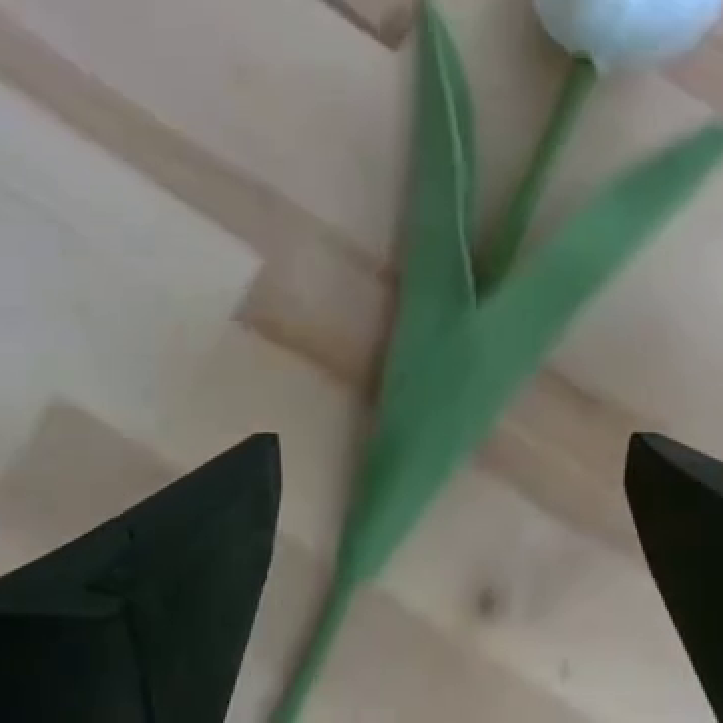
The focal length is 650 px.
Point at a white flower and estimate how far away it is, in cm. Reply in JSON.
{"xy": [627, 33], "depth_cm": 10.1}
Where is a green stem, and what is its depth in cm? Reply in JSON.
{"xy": [579, 83], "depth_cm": 11.9}
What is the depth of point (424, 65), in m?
0.12
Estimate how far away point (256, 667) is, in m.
0.13
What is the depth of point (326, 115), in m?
0.12
